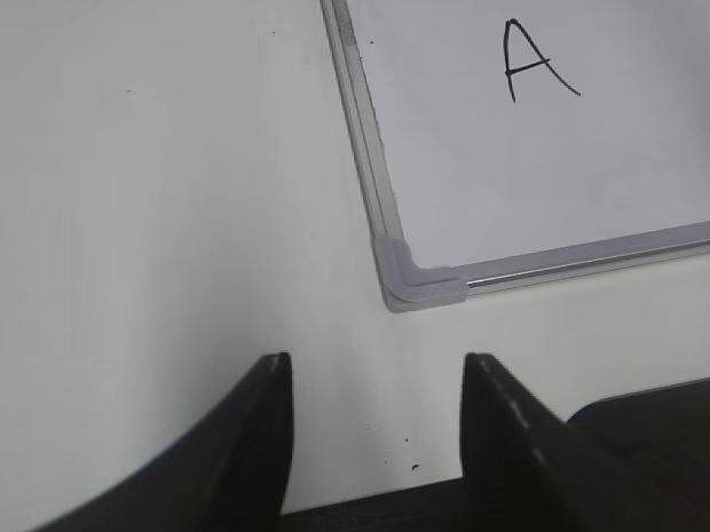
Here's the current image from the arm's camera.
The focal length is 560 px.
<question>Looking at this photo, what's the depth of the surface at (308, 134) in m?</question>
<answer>Roughly 0.399 m.</answer>
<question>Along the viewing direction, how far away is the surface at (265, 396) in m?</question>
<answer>Roughly 0.097 m.</answer>
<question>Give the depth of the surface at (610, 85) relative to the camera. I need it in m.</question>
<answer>The camera is 0.399 m from the surface at (610, 85).</answer>
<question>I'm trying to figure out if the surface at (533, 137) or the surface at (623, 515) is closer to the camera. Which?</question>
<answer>I'd say the surface at (623, 515).</answer>
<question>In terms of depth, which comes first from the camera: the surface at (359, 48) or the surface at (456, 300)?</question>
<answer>I'd say the surface at (456, 300).</answer>
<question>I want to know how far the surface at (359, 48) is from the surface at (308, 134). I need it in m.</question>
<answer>They're about 0.082 m apart.</answer>
